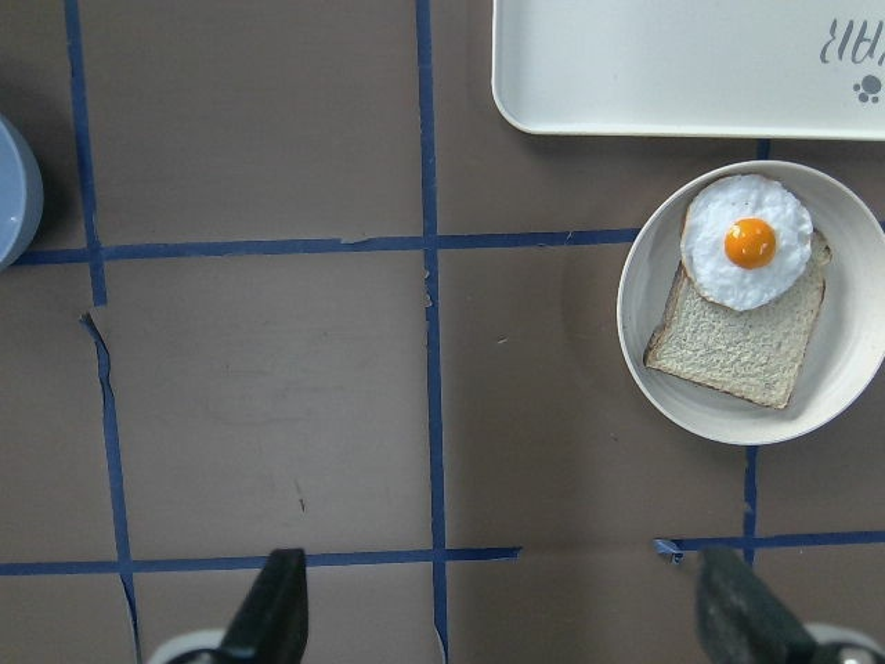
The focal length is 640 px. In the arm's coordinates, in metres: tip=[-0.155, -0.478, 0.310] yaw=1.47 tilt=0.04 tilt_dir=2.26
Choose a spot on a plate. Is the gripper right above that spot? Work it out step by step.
Plate: at (846, 346)
Where the gripper would land: (455, 375)
Gap right in the picture: about 0.288 m
Gap up in the picture: about 0.017 m
Picture right, in the arm's axes = (cos(yaw), sin(yaw)) = (cos(1.47), sin(1.47)) = (0.101, 0.995)
Picture up, in the arm's axes = (-sin(yaw), cos(yaw)) = (-0.995, 0.101)
Move = gap right * picture right + gap up * picture up = 0.288 * (0.101, 0.995) + 0.017 * (-0.995, 0.101) = (0.012, 0.288) m
Goal = tip + move = (-0.155, -0.478) + (0.012, 0.288) = (-0.143, -0.190) m
Length of the move = sqrt(0.012^2 + 0.288^2) = 0.288 m
Lined up (within 0.02 m)? 0.288 >= 0.02, so no
